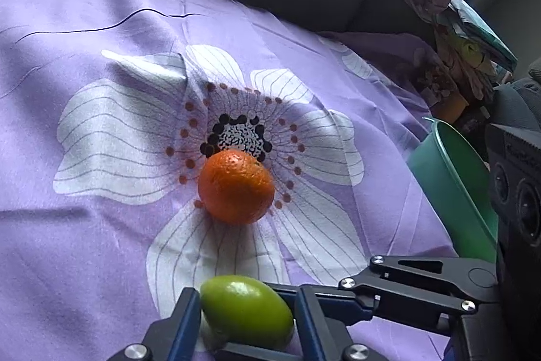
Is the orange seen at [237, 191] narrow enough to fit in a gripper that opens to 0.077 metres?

yes

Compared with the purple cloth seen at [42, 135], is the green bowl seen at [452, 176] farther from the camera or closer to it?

farther

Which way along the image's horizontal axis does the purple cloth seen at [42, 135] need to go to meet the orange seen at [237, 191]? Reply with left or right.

right

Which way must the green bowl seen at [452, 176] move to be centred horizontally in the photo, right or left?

left

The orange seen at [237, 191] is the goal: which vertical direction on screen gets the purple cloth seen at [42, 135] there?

down

